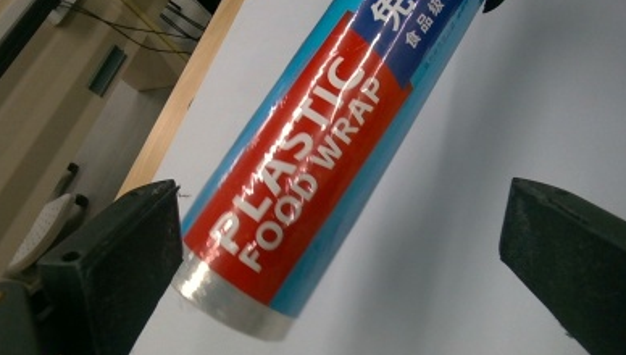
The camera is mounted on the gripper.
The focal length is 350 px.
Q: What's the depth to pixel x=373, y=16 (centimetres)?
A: 12.9 cm
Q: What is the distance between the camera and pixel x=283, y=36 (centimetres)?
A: 40.6 cm
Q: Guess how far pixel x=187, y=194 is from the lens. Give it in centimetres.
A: 35.9 cm
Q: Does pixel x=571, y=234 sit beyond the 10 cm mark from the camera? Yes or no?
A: no
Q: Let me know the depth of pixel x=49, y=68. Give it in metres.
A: 1.077 m
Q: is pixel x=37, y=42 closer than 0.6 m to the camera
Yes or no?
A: no
